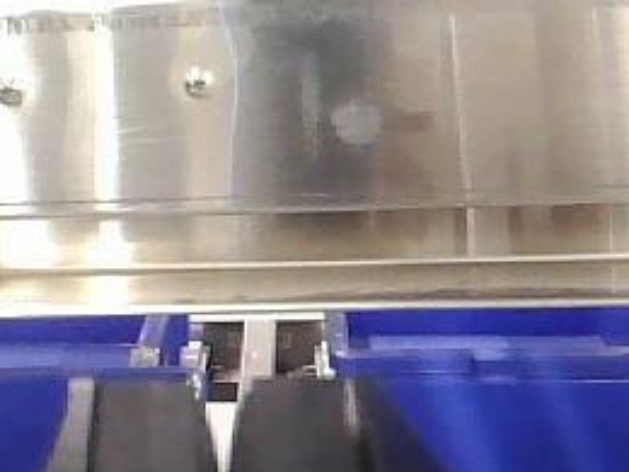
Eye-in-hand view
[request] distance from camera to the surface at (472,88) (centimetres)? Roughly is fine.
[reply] 34 cm
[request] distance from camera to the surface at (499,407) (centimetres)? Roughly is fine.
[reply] 96 cm
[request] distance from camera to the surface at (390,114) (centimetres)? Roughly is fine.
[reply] 34 cm
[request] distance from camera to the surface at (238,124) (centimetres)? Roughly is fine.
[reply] 34 cm
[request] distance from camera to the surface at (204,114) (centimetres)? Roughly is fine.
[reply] 34 cm
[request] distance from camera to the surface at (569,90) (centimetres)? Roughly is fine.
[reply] 34 cm
